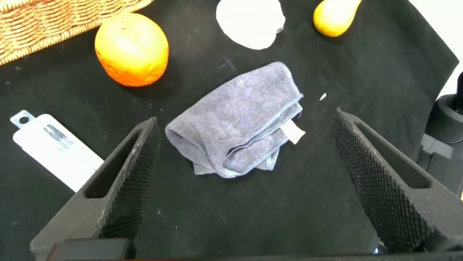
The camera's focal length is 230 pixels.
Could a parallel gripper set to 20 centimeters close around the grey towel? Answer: yes
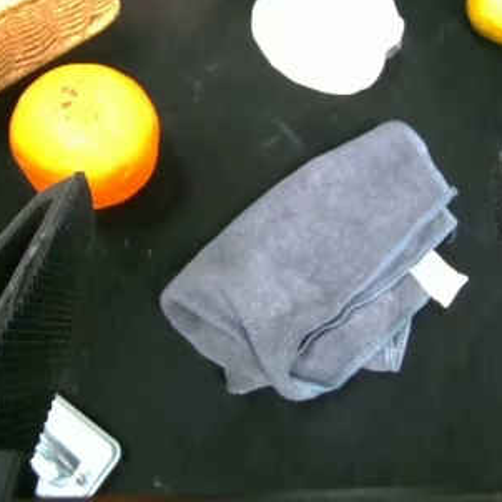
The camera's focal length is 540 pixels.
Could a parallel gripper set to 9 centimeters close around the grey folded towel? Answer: no
